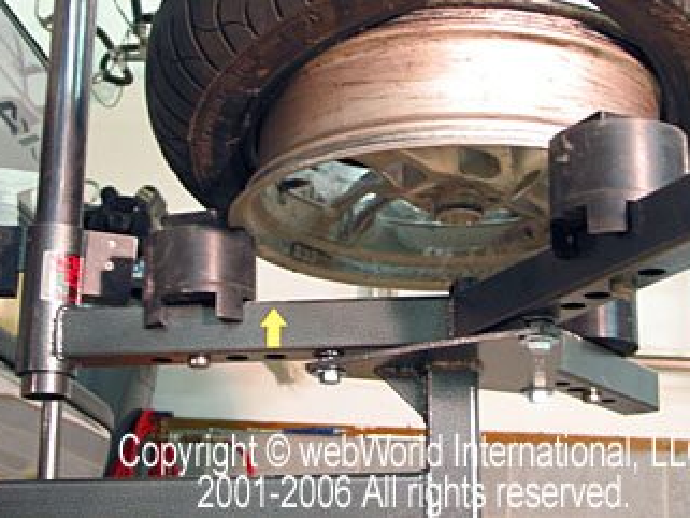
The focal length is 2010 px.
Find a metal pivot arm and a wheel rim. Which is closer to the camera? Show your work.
Metal pivot arm: at (622, 254), depth: about 190.4 cm
Wheel rim: at (433, 140), depth: about 211.4 cm
Compare the depths: 190.4 < 211.4
Closer to the camera: metal pivot arm
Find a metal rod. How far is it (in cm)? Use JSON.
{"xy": [63, 119], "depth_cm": 219.7}
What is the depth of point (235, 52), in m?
2.19
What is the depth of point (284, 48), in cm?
218.1
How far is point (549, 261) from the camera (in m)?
2.01
